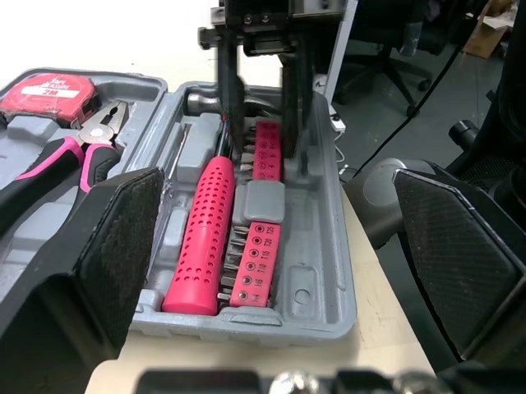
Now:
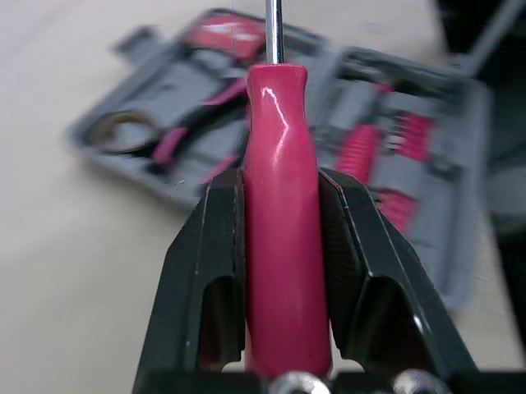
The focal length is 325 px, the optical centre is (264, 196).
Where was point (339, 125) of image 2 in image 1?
[188, 164]
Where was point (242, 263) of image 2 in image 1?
on the gripper
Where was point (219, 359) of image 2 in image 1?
on the gripper
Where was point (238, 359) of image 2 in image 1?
on the gripper
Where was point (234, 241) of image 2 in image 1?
on the gripper
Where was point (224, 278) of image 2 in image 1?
on the gripper
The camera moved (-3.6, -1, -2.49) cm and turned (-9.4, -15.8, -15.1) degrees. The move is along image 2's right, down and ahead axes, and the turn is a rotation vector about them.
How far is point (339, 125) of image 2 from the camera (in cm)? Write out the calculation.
Same point in image 1: (188, 164)
Lens distortion: small
Without the rotation = (188, 164) rotated by (9.4, 15.8, 15.1) degrees = (295, 103)
Shift in x = 295 − 339 = -44 px
Pixels from centre = 295 − 264 = 31 px
Depth = (focal length × move right − pixels from centre × move ahead) ÷ shift = (325 × (-3.6) − 31 × (-2.49)) ÷ (-44) = (-1170 − (-77.19)) ÷ (-44) = -1092.81 ÷ (-44) = 24.8 cm
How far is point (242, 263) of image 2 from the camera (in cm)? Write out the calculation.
Same point in image 1: it moves with the camera, so can't triangulate
Depth by eye ≈ 6.5 cm
